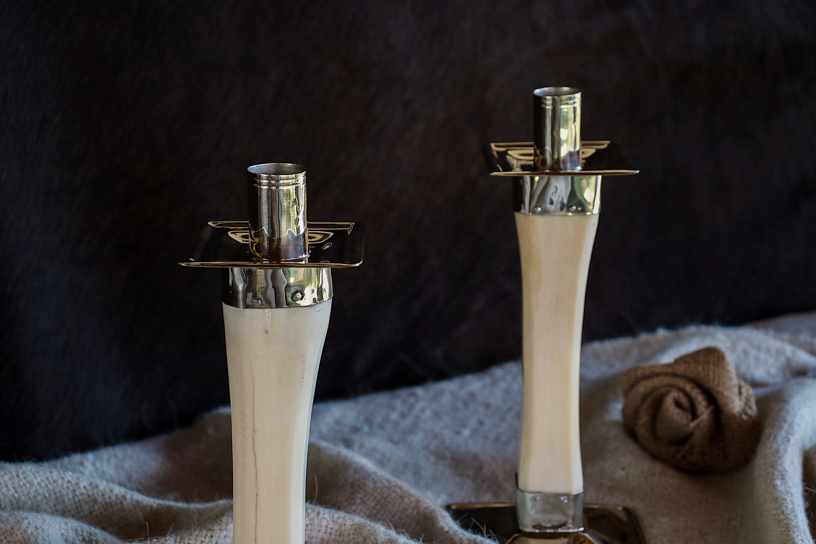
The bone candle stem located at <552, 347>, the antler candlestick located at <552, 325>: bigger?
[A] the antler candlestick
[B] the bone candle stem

A

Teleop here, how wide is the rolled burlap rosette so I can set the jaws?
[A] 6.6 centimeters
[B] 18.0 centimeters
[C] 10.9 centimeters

A

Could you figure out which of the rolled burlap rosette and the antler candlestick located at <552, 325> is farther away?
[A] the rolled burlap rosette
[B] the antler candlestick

A

